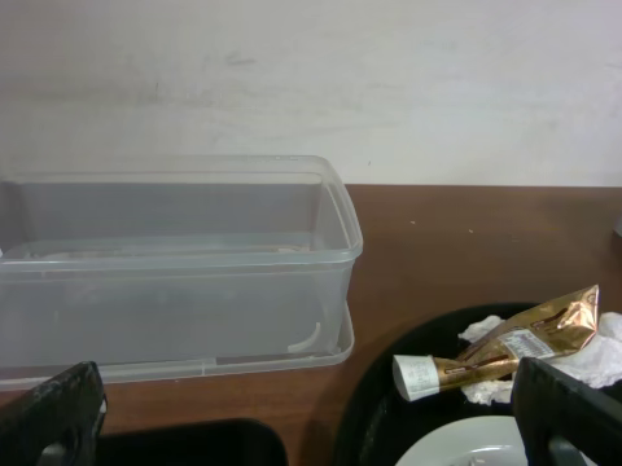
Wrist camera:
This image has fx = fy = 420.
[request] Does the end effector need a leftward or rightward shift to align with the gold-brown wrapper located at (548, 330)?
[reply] right
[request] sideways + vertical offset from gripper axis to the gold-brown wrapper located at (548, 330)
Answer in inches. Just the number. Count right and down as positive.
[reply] [6.7, 4.8]
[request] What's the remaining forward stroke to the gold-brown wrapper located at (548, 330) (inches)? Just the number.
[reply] 6.6
